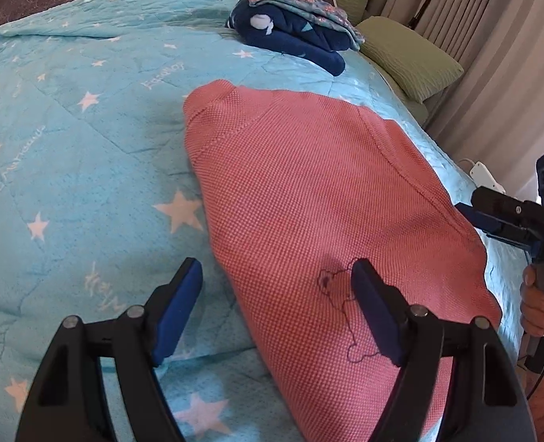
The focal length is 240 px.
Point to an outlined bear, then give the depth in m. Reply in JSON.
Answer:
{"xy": [337, 286], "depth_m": 0.107}

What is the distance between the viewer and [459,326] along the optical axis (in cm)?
6.4

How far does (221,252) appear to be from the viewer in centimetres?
11.2

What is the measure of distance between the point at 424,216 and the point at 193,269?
151 mm

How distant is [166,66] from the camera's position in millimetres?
227

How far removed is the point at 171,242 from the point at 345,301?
98 millimetres

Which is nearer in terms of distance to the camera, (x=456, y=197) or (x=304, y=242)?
(x=304, y=242)

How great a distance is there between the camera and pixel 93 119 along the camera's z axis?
0.161 metres

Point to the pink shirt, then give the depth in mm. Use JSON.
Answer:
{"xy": [326, 203], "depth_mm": 132}

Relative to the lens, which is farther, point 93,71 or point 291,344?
point 93,71

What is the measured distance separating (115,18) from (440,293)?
0.822m

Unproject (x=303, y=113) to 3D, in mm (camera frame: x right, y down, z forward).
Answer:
(24, -79, 168)

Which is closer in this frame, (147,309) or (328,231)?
(147,309)

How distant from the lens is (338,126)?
0.175 m

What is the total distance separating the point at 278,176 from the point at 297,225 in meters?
0.030

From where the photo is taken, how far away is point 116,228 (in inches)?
4.94

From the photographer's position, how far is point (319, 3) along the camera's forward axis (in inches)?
11.69

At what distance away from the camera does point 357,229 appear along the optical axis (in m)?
0.130

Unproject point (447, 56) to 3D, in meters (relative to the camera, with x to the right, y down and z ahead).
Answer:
(0.699, -0.631, 0.605)
